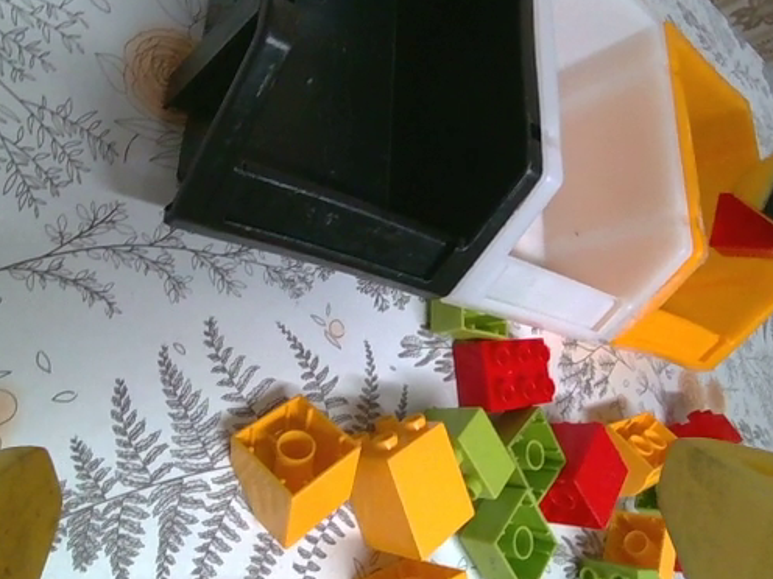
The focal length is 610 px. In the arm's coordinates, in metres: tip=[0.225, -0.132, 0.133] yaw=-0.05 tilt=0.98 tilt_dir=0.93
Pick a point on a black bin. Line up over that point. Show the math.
Black bin: pixel (360, 95)
Where the gripper would land: (102, 457)
Error right in the image ~ 0.099 m
Error up in the image ~ 0.159 m
Image right, in the arm's axes = (cos(yaw), sin(yaw)) = (cos(-0.05), sin(-0.05)) = (0.999, -0.050)
Image up, in the arm's axes = (-sin(yaw), cos(yaw)) = (0.050, 0.999)
Move = error right * image right + error up * image up = 0.099 * (0.999, -0.050) + 0.159 * (0.050, 0.999) = (0.107, 0.154) m
Target = tip + move = (0.225, -0.132) + (0.107, 0.154) = (0.332, 0.022) m
Distance to move = sqrt(0.107**2 + 0.154**2) = 0.188 m
Lined up before moving (within 0.02 m)? 0.188 >= 0.02, so no
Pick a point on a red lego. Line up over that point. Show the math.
Red lego: pixel (502, 375)
Where the gripper would land: (102, 457)
Error right in the image ~ 0.169 m
Error up in the image ~ 0.032 m
Image right, in the arm's axes = (cos(yaw), sin(yaw)) = (cos(-0.05), sin(-0.05)) = (0.999, -0.050)
Image up, in the arm's axes = (-sin(yaw), cos(yaw)) = (0.050, 0.999)
Move = error right * image right + error up * image up = 0.169 * (0.999, -0.050) + 0.032 * (0.050, 0.999) = (0.170, 0.024) m
Target = tip + move = (0.225, -0.132) + (0.170, 0.024) = (0.395, -0.108) m
Distance to move = sqrt(0.170**2 + 0.024**2) = 0.172 m
Lined up before moving (within 0.02 m)? 0.172 >= 0.02, so no
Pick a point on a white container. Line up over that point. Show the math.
White container: pixel (602, 248)
Where the gripper would land: (102, 457)
Error right in the image ~ 0.236 m
Error up in the image ~ 0.101 m
Image right, in the arm's axes = (cos(yaw), sin(yaw)) = (cos(-0.05), sin(-0.05)) = (0.999, -0.050)
Image up, in the arm's axes = (-sin(yaw), cos(yaw)) = (0.050, 0.999)
Move = error right * image right + error up * image up = 0.236 * (0.999, -0.050) + 0.101 * (0.050, 0.999) = (0.241, 0.089) m
Target = tip + move = (0.225, -0.132) + (0.241, 0.089) = (0.466, -0.043) m
Distance to move = sqrt(0.241**2 + 0.089**2) = 0.257 m
Lined up before moving (within 0.02 m)? 0.257 >= 0.02, so no
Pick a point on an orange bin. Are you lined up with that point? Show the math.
Orange bin: pixel (727, 294)
Where the gripper would land: (102, 457)
Error right in the image ~ 0.357 m
Error up in the image ~ 0.089 m
Image right, in the arm's axes = (cos(yaw), sin(yaw)) = (cos(-0.05), sin(-0.05)) = (0.999, -0.050)
Image up, in the arm's axes = (-sin(yaw), cos(yaw)) = (0.050, 0.999)
Move = error right * image right + error up * image up = 0.357 * (0.999, -0.050) + 0.089 * (0.050, 0.999) = (0.361, 0.071) m
Target = tip + move = (0.225, -0.132) + (0.361, 0.071) = (0.586, -0.061) m
Distance to move = sqrt(0.361**2 + 0.071**2) = 0.368 m
Lined up (within 0.02 m)? 0.368 >= 0.02, so no
